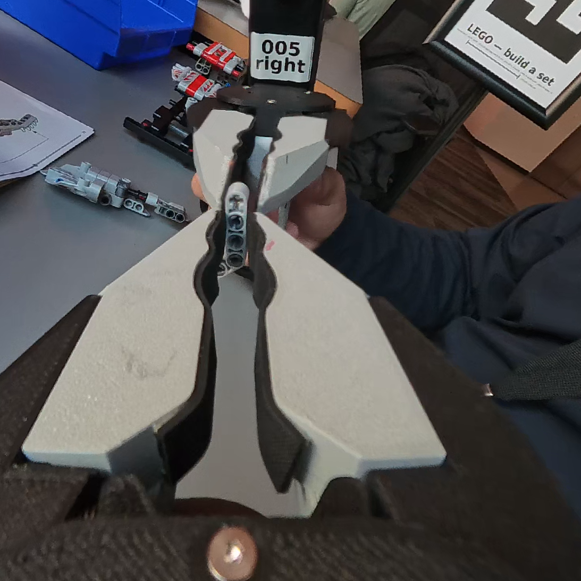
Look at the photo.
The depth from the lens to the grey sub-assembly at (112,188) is thirty centimetres.
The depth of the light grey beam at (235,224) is fourteen centimetres.
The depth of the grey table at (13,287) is twenty-two centimetres.
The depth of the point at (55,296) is twenty-three centimetres.
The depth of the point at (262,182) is seventeen centimetres.
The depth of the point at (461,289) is forty-three centimetres.
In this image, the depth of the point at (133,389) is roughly seven centimetres.
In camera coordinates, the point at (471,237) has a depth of forty-three centimetres.
